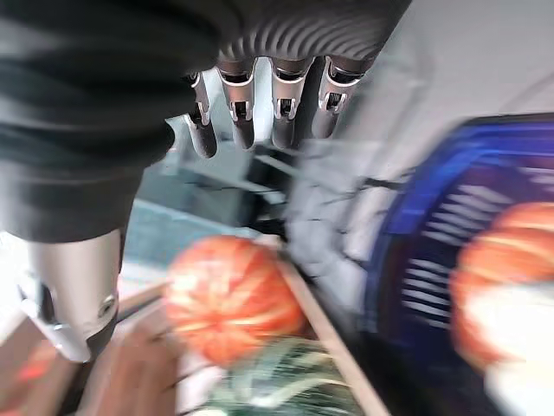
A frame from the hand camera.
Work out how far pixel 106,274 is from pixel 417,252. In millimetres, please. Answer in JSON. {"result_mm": 464}
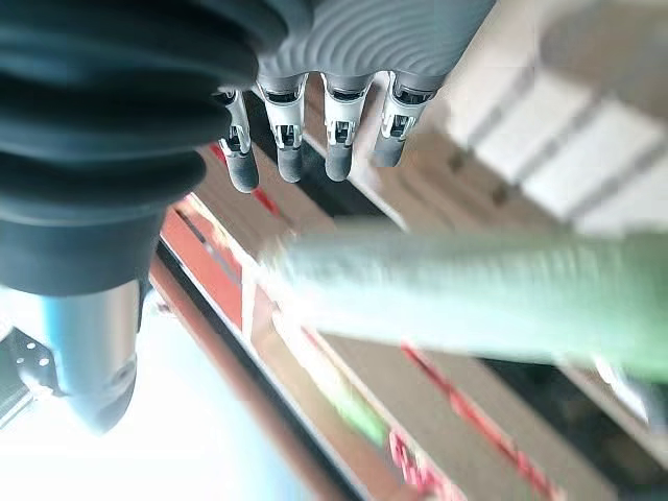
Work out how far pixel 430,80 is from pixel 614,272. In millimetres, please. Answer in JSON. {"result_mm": 88}
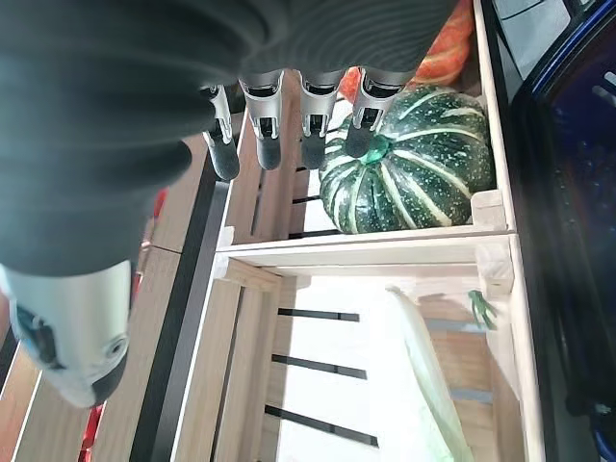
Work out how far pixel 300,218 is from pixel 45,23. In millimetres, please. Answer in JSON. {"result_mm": 486}
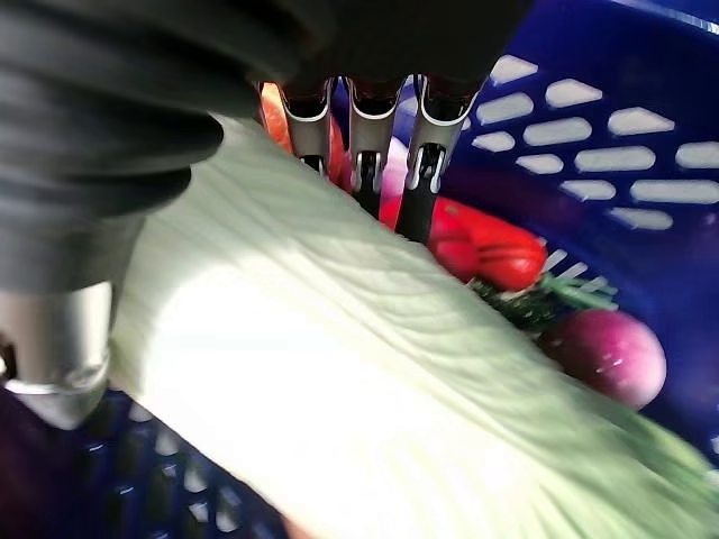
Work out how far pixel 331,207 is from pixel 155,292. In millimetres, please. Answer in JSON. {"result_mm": 55}
